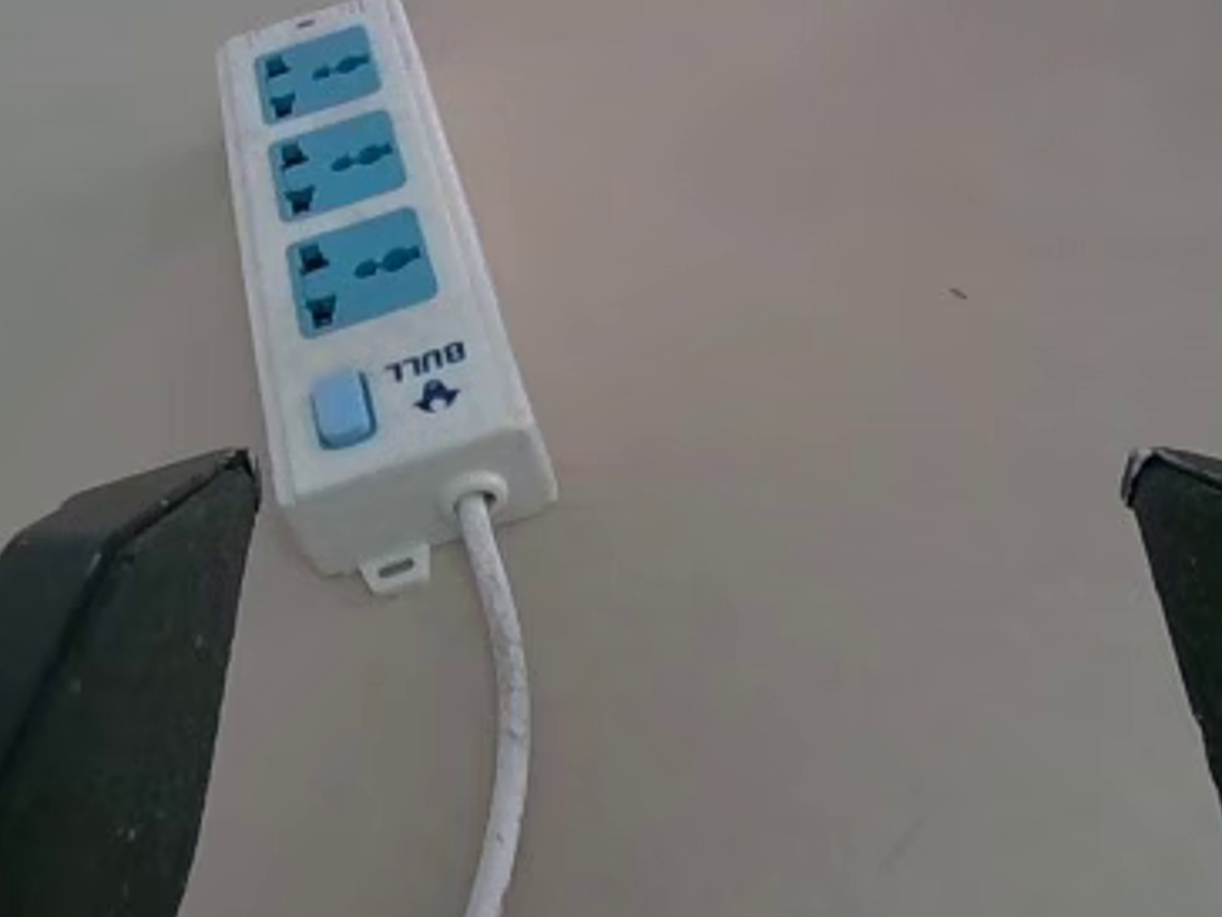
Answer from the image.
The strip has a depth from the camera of 279 mm.
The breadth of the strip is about 50 mm.
